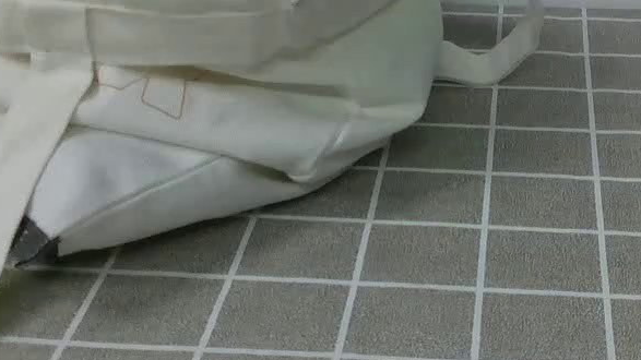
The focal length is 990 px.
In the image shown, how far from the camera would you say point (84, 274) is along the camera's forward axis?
1.340ft

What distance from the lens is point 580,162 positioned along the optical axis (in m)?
0.444

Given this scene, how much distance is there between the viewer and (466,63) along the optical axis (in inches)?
20.00

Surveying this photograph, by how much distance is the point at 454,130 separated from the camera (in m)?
0.474

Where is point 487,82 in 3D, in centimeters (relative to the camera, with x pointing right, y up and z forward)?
(8.6, 5.1, 50.8)

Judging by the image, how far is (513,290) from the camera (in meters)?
0.375

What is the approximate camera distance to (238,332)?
372 mm

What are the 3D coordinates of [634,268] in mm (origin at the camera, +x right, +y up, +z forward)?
(124, -35, 379)

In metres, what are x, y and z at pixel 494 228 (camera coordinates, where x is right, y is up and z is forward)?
(0.072, -0.020, 0.409)

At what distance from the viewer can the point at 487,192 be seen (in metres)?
0.430

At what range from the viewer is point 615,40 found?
1.761 feet

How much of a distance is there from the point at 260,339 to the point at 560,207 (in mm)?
142

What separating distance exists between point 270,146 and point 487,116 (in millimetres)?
126

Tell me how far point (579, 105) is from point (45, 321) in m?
0.266

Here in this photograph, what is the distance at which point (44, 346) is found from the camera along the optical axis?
0.376 m

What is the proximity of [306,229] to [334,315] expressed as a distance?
55 mm
